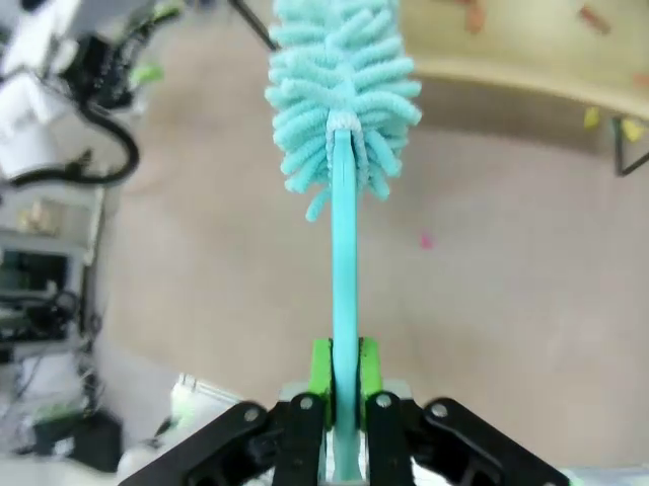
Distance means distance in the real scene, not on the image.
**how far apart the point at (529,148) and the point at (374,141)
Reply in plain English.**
Going straight from the point at (529,148) to the point at (374,141) covers 36.3 cm.

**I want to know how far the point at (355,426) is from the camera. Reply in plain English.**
From where the picture was taken, the point at (355,426) is about 12.2 cm away.

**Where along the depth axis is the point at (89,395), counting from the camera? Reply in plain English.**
The point at (89,395) has a depth from the camera of 177.0 cm.

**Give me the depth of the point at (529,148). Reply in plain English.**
Measured from the camera, the point at (529,148) is 40.3 cm away.

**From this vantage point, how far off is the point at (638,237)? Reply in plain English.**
Seen from the camera, the point at (638,237) lies at a depth of 34.7 cm.

